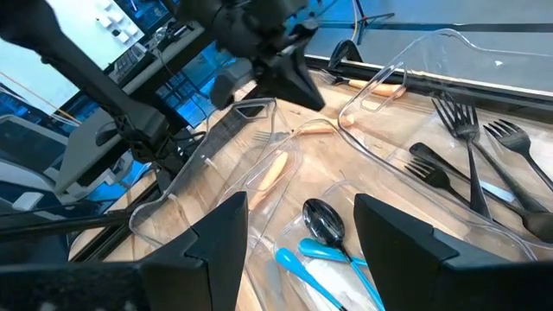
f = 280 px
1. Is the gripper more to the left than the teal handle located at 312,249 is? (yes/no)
yes
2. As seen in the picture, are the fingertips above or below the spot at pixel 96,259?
above
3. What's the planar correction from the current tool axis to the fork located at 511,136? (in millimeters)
right: 241 mm, down: 32 mm
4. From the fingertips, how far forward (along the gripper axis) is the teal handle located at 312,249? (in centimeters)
18.0 cm
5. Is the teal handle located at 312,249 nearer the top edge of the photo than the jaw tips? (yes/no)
no
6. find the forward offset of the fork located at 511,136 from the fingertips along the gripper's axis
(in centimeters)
19.7 cm
